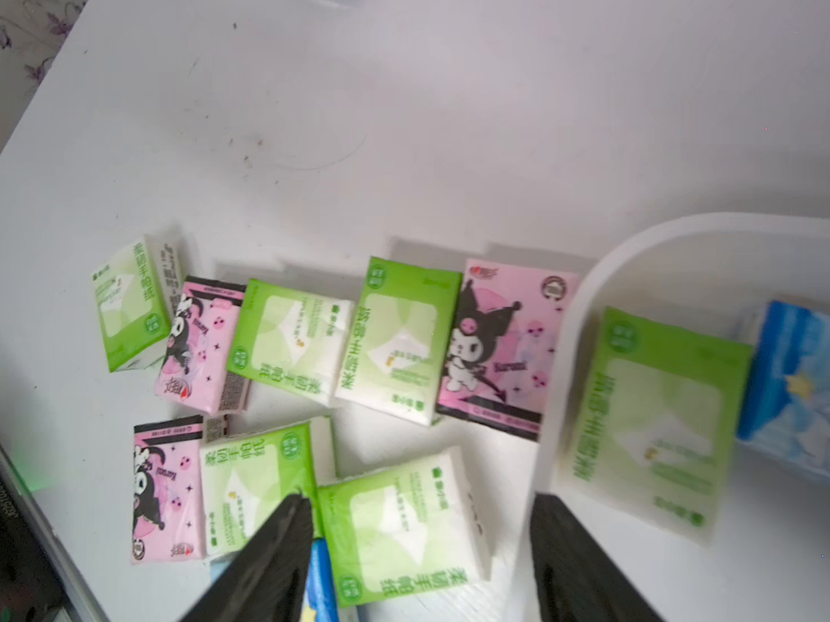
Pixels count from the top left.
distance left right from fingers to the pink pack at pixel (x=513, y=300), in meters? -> right by 0.05
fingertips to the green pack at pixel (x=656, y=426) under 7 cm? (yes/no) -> no
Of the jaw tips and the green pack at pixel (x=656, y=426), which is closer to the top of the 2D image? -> the green pack at pixel (x=656, y=426)
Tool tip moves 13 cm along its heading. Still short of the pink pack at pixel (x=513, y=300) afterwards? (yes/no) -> no
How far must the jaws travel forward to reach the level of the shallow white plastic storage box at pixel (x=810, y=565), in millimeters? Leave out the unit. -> 29
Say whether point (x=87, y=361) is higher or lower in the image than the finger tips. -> higher
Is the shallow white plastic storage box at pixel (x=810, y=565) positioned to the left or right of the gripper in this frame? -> right
